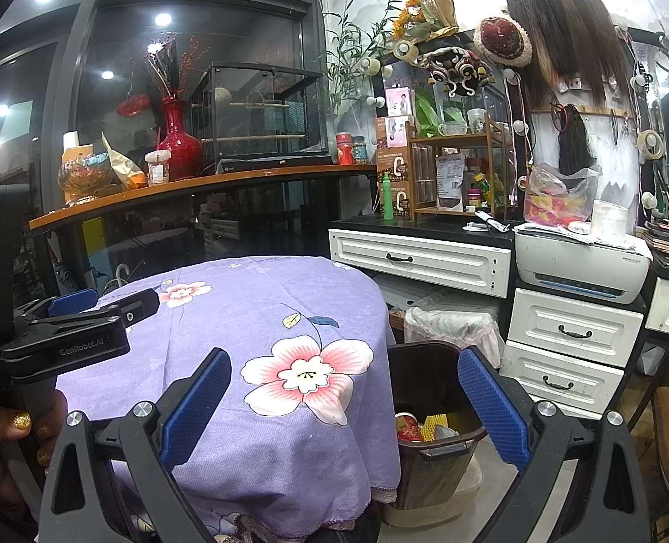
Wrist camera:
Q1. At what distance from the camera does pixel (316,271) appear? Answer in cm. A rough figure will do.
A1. 67 cm

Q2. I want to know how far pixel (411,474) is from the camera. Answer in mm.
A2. 384 mm

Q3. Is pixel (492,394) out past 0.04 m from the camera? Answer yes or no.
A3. yes

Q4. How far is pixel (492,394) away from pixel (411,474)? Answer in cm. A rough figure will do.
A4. 44 cm

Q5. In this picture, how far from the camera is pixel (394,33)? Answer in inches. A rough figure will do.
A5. 39 in

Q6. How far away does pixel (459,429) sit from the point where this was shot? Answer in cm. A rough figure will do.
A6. 52 cm

